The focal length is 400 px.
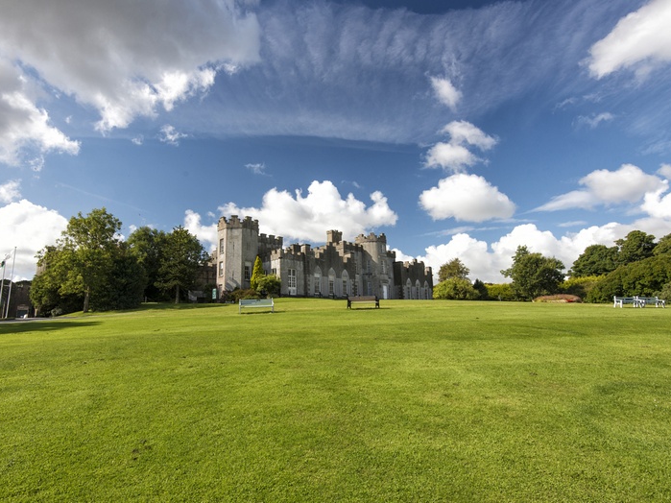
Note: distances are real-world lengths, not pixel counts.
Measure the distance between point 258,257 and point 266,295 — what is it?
700 centimetres

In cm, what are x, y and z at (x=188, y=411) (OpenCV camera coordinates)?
(-189, 206, 499)

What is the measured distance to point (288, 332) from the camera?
1112cm

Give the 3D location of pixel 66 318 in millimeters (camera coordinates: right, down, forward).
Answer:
(-17691, 4411, 25221)

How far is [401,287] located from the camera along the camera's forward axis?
223ft

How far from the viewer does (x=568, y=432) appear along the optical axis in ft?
14.9

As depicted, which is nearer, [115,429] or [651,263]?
[115,429]

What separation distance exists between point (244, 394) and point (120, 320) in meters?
17.3

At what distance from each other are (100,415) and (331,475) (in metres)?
3.17

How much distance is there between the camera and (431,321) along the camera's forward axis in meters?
13.9

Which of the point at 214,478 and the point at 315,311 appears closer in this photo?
the point at 214,478

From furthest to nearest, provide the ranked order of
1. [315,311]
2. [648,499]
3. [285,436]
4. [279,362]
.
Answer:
[315,311], [279,362], [285,436], [648,499]

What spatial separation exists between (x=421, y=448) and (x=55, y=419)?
14.4ft

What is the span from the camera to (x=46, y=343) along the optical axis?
1014 cm

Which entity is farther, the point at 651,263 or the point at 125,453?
the point at 651,263

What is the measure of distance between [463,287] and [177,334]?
4045 cm

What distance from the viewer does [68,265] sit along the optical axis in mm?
34288

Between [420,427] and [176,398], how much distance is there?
10.9ft

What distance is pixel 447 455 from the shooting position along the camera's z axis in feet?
13.2

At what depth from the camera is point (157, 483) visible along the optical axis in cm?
350

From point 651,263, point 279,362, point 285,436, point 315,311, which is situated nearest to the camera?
point 285,436

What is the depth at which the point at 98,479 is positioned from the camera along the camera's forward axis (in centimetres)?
353

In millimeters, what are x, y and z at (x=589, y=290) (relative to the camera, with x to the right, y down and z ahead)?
(28815, 4469, 46286)
